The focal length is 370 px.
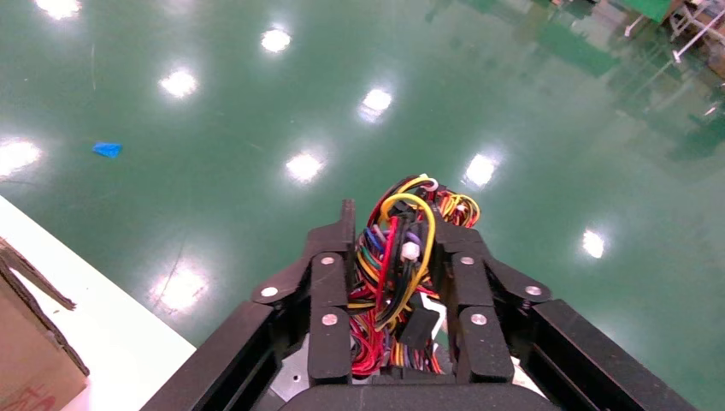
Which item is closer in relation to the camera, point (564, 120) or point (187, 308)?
point (187, 308)

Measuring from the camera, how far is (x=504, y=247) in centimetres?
187.9

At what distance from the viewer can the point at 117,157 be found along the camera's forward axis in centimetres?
140.5

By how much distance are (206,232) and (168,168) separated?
1.069 ft

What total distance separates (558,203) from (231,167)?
189.0 cm

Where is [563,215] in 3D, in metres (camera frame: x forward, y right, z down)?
(2.220, 1.189, 0.034)

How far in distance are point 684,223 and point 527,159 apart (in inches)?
53.69

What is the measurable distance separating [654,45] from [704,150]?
259.0 centimetres

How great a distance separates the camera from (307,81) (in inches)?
82.00

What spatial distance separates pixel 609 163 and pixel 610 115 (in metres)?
0.83

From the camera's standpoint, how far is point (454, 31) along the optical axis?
3.21 metres

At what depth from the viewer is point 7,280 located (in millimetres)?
247

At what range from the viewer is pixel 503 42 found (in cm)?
347.5

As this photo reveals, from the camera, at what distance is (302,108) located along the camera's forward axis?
1940 mm

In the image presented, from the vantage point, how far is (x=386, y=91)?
2.31 meters

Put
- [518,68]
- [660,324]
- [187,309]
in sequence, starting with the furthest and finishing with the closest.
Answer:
[518,68] → [660,324] → [187,309]

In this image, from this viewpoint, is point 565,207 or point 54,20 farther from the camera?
point 565,207

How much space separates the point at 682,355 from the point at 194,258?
236.5cm

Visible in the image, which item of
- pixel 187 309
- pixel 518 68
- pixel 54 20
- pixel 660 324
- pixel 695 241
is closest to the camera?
pixel 187 309

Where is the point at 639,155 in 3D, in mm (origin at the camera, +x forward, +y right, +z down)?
(3100, 2307, -455)

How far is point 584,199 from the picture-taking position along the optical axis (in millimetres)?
2411

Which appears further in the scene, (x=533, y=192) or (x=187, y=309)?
(x=533, y=192)

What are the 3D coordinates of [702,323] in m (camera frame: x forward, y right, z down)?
(2.099, 1.915, 0.644)
